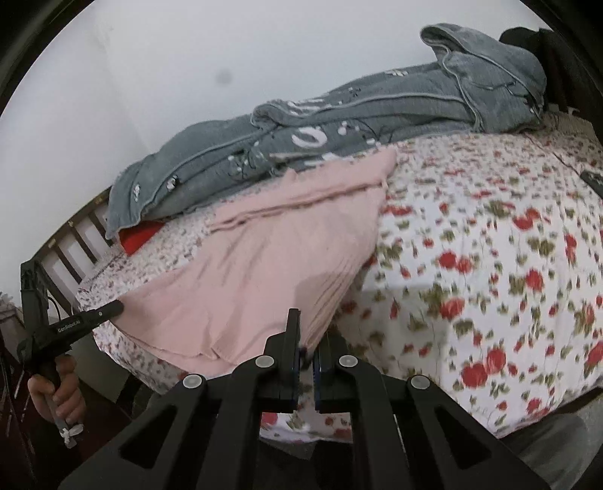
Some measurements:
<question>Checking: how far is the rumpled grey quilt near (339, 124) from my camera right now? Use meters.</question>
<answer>0.538 m</answer>
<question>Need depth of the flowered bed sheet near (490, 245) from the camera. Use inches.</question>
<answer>6.2 in</answer>
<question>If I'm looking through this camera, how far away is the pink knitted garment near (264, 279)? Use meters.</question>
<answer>0.258 m</answer>
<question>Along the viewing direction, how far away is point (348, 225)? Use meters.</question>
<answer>0.272 m</answer>
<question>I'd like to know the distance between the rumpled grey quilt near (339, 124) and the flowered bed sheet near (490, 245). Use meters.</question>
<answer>0.512 m</answer>
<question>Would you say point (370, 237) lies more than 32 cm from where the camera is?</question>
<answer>no</answer>
